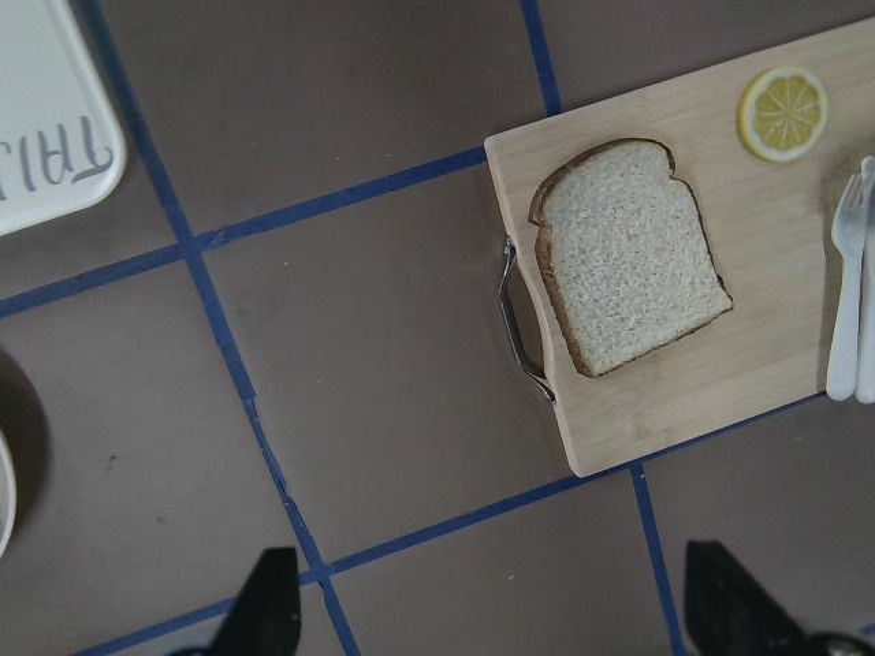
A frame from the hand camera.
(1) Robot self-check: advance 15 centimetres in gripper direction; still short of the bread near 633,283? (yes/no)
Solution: yes
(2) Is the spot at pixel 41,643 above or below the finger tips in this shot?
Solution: below
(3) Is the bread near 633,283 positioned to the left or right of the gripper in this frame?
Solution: right
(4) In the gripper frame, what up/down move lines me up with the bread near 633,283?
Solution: up 5.8 centimetres
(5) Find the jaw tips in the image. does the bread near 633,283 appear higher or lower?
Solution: higher
